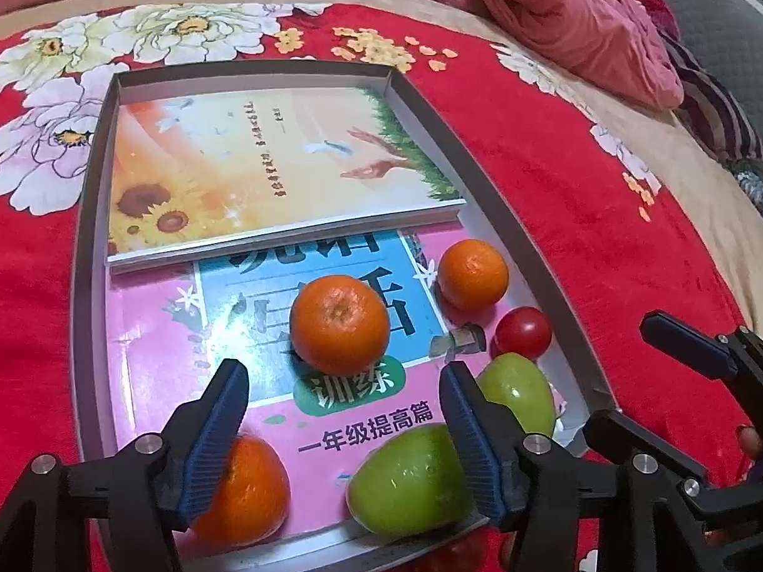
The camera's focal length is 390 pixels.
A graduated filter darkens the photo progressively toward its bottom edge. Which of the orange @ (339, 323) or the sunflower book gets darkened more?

the orange

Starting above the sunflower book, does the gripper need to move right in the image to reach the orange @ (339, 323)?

yes

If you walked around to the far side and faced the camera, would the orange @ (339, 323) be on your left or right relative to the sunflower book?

left

